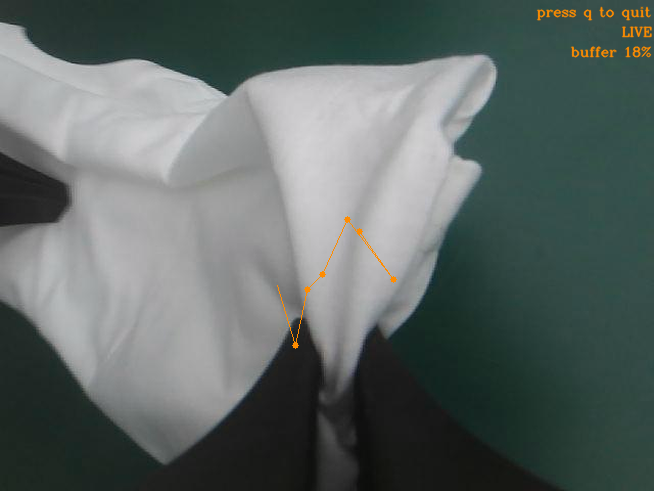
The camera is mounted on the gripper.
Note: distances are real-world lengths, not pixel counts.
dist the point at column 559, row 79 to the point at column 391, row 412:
214 mm.
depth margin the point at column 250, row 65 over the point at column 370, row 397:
207 mm.
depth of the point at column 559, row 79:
241 mm.
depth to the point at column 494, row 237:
238 mm.
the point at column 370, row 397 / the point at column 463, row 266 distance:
166 mm.
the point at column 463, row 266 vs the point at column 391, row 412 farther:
The point at column 463, row 266.
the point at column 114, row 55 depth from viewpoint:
319 mm.
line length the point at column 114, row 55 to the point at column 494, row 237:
253 mm.
